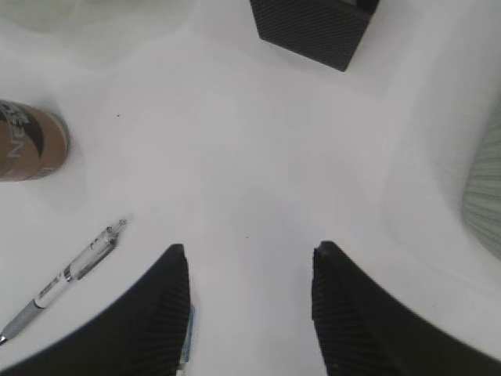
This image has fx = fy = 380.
Please say whether the white pen lies to the right of the robot's hand.
(1) Yes
(2) No
(2)
Need depth of the white pen from the camera.
(1) 30.1 centimeters
(2) 14.5 centimeters
(1)
